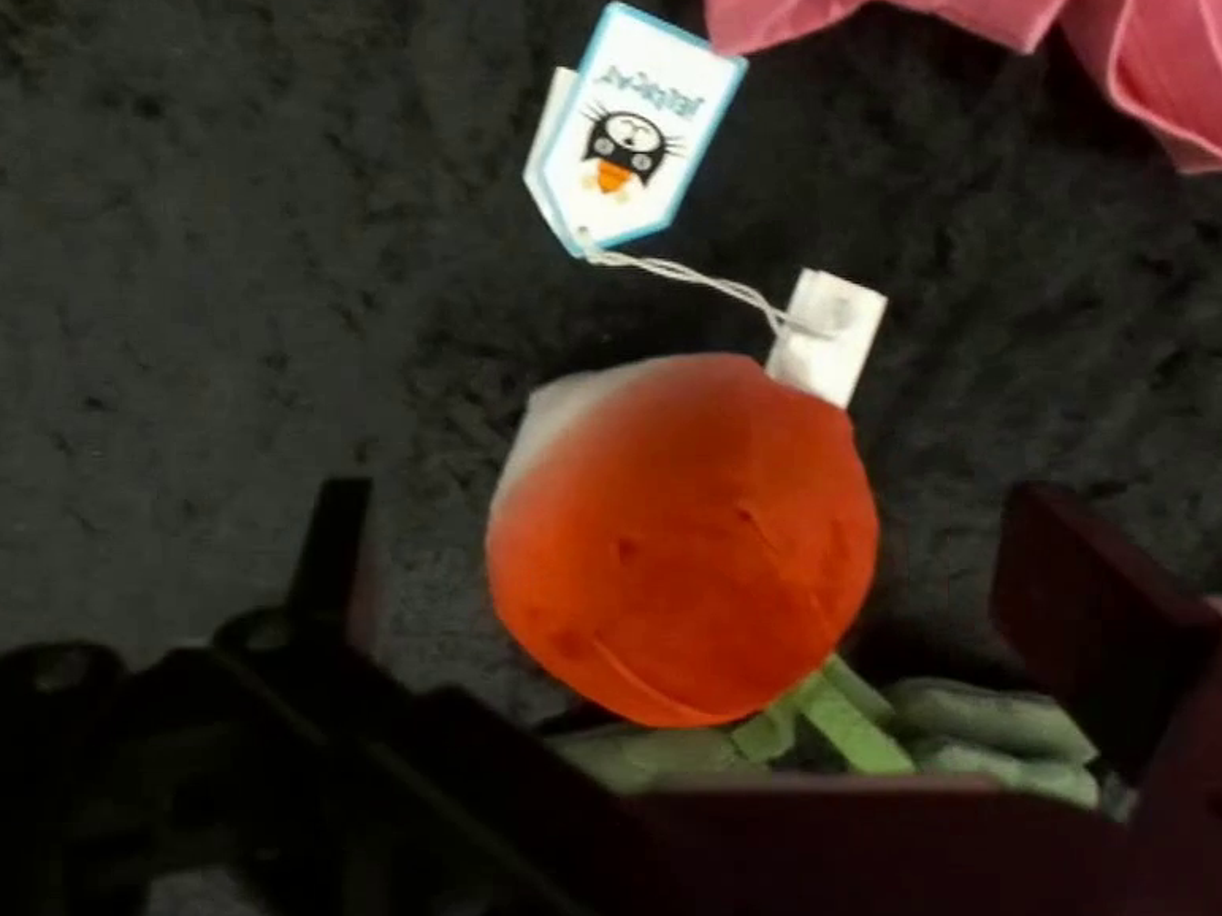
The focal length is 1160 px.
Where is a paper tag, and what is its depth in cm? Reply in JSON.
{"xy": [618, 149], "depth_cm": 26.4}
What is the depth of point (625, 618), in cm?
21.6
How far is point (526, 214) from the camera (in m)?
0.270
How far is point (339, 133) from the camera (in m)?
0.263
